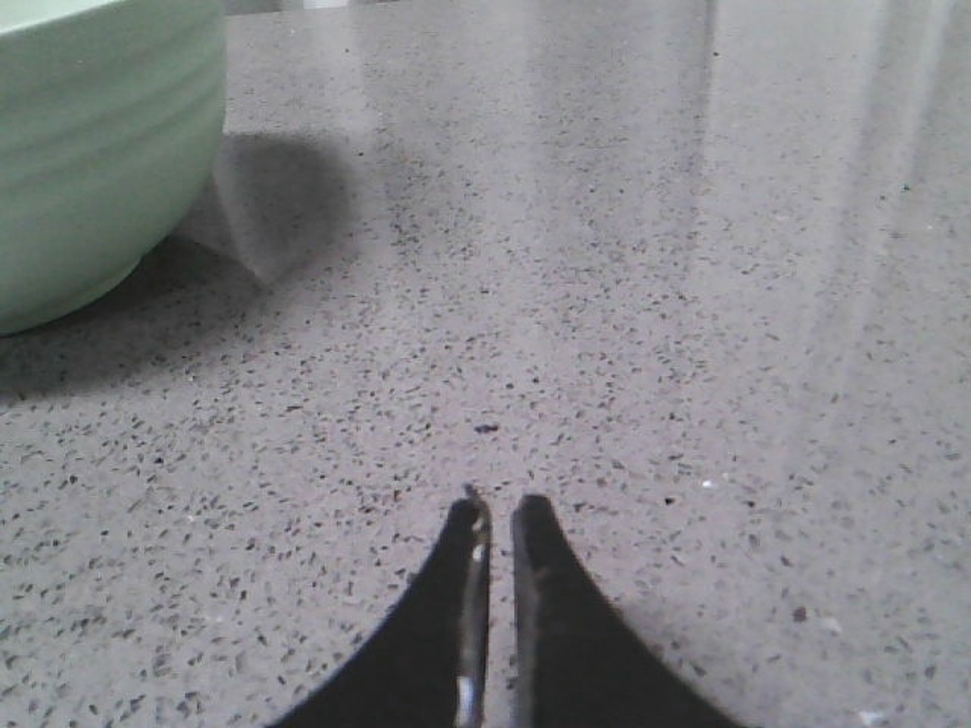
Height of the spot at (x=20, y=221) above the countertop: 2.0 inches
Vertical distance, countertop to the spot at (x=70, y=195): 2.1 inches
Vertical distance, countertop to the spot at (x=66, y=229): 1.7 inches
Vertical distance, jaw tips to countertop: 1.4 inches
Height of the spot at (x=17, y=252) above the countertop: 1.7 inches
